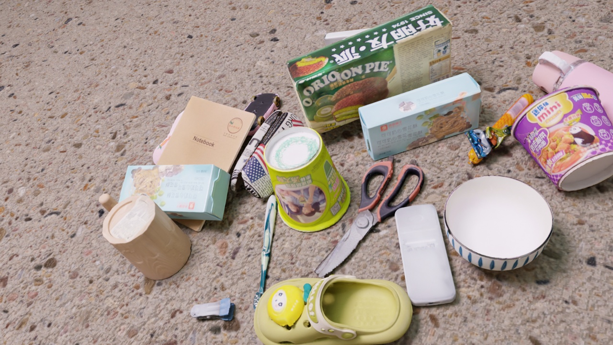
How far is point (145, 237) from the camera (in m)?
0.598
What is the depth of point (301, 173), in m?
0.559
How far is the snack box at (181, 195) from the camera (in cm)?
68.1
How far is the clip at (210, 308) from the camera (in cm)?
57.9
